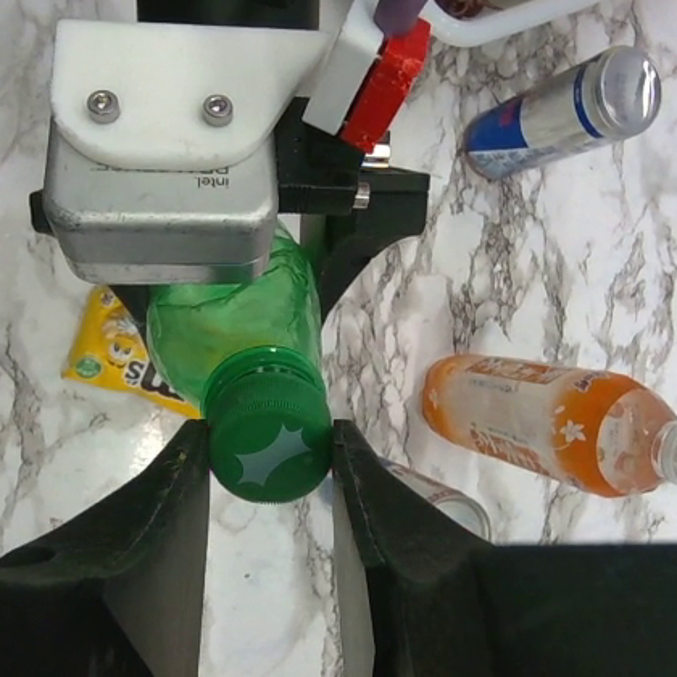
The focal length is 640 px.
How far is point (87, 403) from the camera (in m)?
0.402
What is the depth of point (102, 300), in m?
0.386
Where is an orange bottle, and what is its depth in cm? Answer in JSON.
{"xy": [590, 429], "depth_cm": 31.7}
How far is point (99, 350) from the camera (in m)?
0.381
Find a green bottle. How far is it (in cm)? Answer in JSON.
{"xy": [271, 376], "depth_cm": 14.2}
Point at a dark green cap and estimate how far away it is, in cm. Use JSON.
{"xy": [268, 416], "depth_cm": 13.5}
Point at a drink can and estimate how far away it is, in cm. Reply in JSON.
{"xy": [597, 105], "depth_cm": 36.1}
